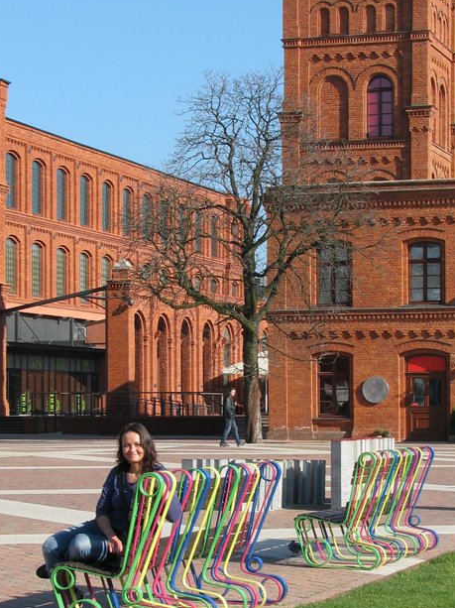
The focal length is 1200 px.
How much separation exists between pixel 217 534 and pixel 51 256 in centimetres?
6103

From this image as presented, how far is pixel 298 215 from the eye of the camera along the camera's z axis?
138 feet

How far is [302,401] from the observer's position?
4270 centimetres

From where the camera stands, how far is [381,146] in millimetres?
50942

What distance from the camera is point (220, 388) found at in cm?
7843

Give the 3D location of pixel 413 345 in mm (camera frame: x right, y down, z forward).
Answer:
(6496, 1452, 41696)

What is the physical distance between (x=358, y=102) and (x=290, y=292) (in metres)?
11.6

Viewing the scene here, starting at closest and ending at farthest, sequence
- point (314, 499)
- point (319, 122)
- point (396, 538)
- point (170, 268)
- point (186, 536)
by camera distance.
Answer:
1. point (186, 536)
2. point (396, 538)
3. point (314, 499)
4. point (170, 268)
5. point (319, 122)

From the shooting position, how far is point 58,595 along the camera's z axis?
783 cm

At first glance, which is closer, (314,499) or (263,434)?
(314,499)

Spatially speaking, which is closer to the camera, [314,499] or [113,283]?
[314,499]

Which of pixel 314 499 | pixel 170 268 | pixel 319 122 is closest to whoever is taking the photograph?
pixel 314 499

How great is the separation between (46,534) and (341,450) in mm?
3638

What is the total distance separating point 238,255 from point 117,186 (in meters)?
37.0

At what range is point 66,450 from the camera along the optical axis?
33.7 metres

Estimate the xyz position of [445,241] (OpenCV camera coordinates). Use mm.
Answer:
(7545, -2152, 41620)

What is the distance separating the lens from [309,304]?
4187 cm

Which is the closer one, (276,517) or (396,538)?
(396,538)

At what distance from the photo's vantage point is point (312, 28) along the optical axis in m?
51.4

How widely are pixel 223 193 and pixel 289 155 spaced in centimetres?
282

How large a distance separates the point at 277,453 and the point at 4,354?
90.6 feet

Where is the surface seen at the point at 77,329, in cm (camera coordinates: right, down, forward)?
(-874, 151, 6996)

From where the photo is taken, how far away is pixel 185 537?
8.17m
